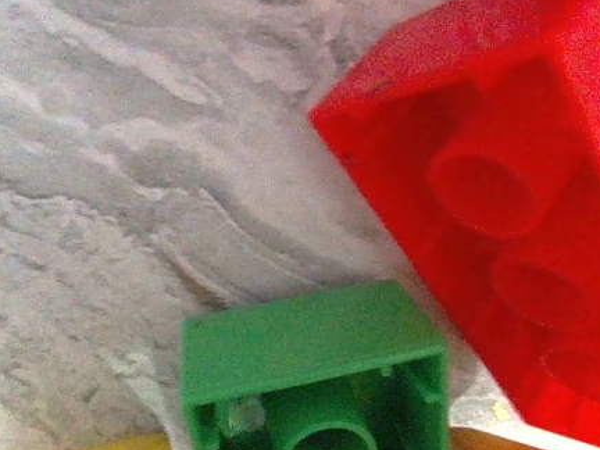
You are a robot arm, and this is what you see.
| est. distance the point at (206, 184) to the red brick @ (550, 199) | 4.3 cm. |
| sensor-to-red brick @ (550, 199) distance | 5.6 cm. |
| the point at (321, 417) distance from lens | 6.9 cm. |
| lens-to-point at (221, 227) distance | 7.7 cm. |
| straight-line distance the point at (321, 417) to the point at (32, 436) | 4.8 cm. |
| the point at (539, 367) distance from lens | 7.5 cm. |
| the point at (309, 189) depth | 7.8 cm. |
